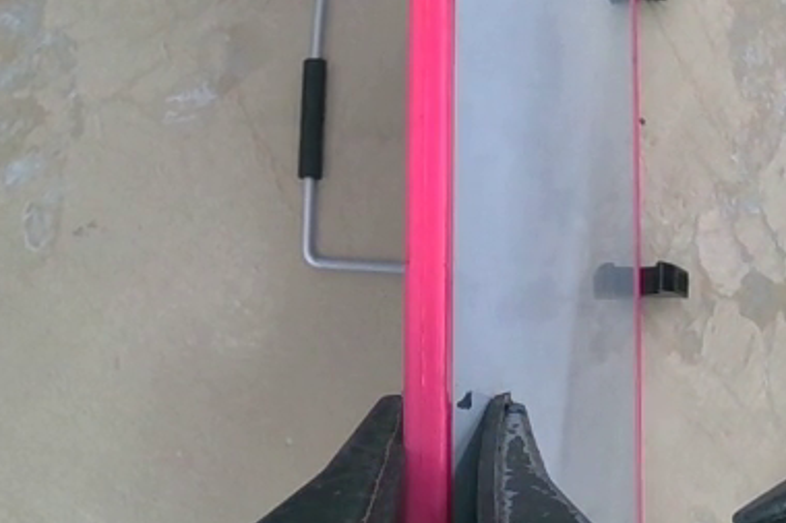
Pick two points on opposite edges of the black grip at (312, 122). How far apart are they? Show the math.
Physical size ≈ 5.3 cm
Opposite edges: (310, 179), (315, 59)
Size in the image = √((315 - 310)² + (179 - 59)²) = 120 px
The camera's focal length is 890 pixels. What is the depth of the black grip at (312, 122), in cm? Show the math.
Depth = focal length · physical size / size in the image = 890 · 5.3 / 120 = 39.3 cm
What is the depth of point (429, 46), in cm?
11.9
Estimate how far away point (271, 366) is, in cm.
37.3
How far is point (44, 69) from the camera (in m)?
0.359
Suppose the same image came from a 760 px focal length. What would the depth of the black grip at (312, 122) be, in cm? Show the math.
Depth = focal length · physical size / size in the image = 760 · 5.3 / 120 = 33.6 cm
